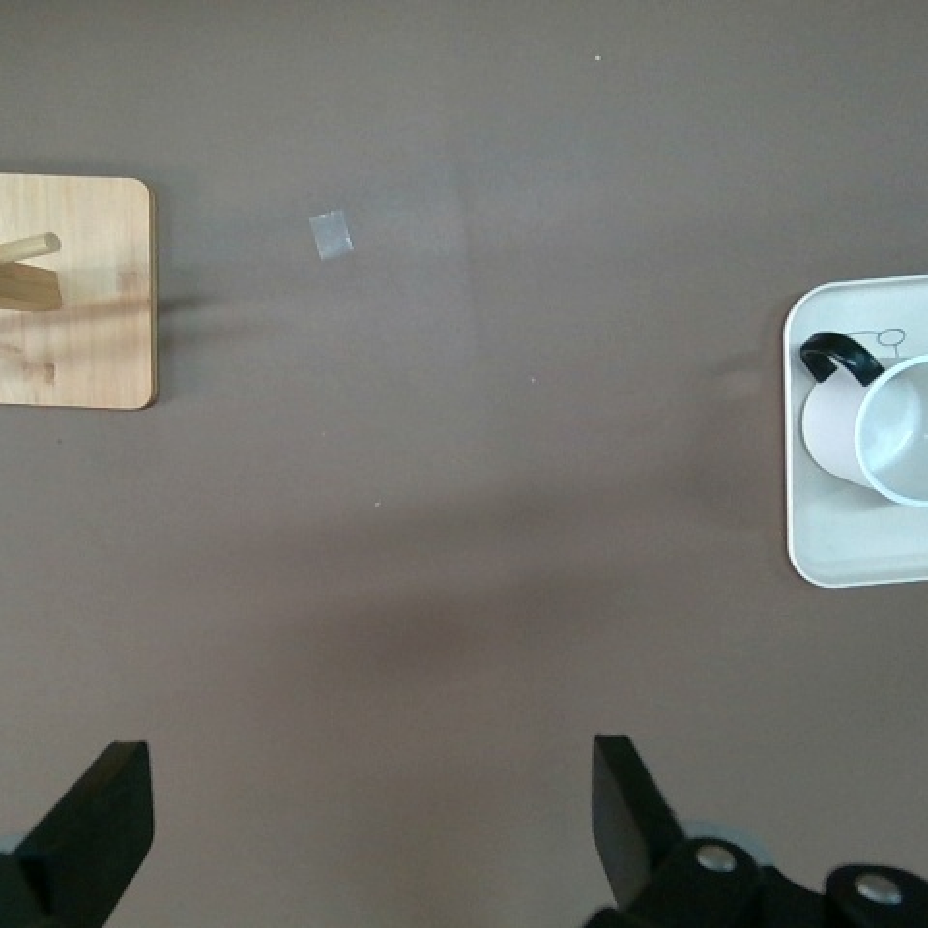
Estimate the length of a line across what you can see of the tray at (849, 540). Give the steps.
Actual span ≈ 22.1 cm
Opposite edges: (908, 278), (915, 581)
Span in pixels = √((915 - 908)² + (581 - 278)²) = 303 px
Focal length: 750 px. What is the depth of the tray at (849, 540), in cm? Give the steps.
Distance = focal length · actual span / span in pixels = 750 · 22.1 / 303 = 54.7 cm
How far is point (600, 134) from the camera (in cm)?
51.3
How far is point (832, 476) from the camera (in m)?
0.544
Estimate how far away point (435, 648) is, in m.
0.571
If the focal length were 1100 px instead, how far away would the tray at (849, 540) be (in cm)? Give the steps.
Distance = focal length · actual span / span in pixels = 1100 · 22.1 / 303 = 80.2 cm
